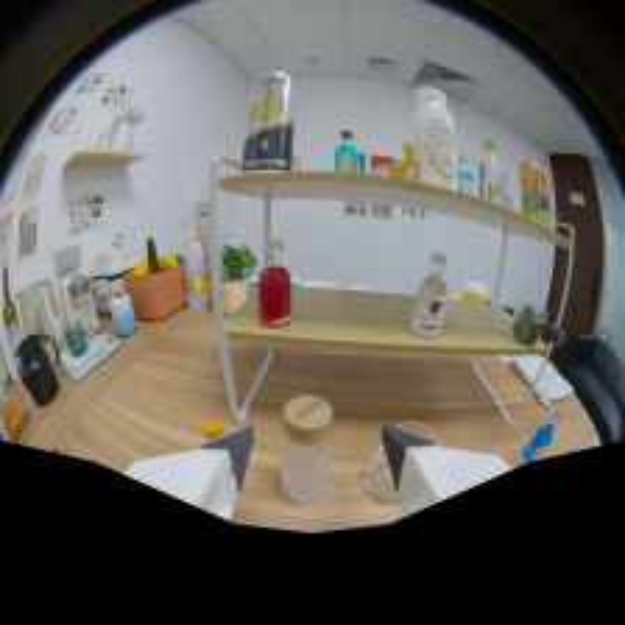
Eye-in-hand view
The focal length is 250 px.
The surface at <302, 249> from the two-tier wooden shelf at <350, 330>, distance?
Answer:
186.6cm
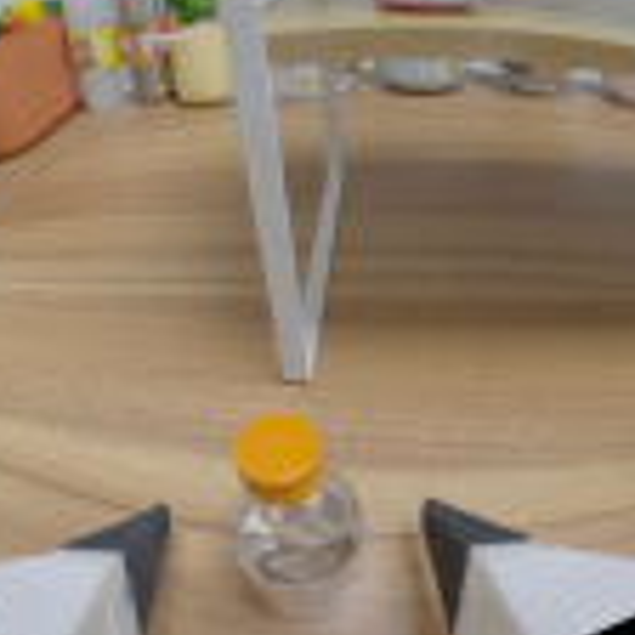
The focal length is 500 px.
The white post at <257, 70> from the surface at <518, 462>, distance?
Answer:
18.1cm
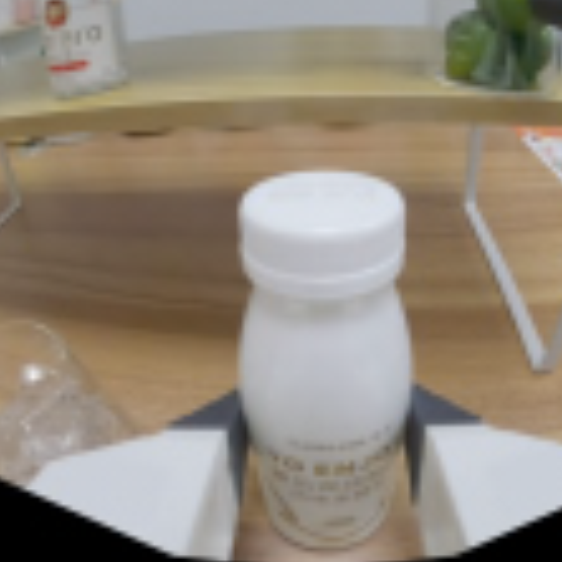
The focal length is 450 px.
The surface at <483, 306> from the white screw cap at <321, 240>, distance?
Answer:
23.4cm
